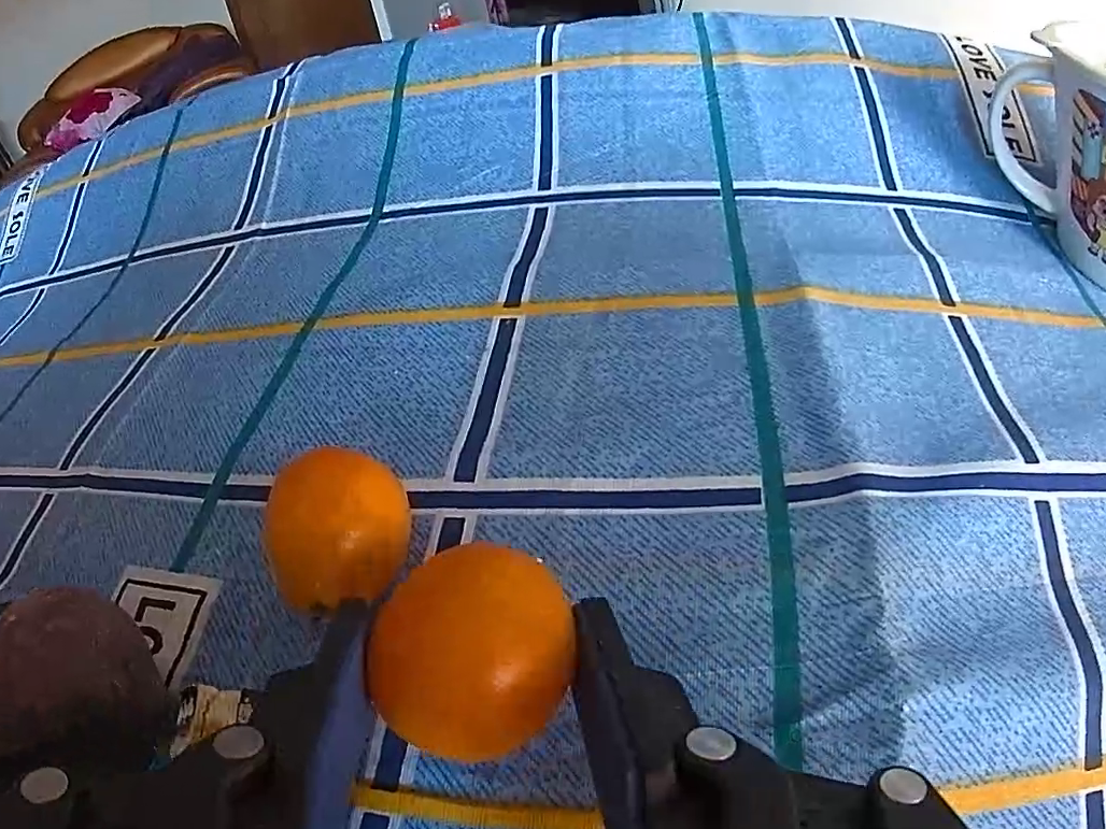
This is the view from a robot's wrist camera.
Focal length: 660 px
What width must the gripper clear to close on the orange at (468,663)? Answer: approximately 1.4 inches
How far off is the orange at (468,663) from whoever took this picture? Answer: approximately 4.0 inches
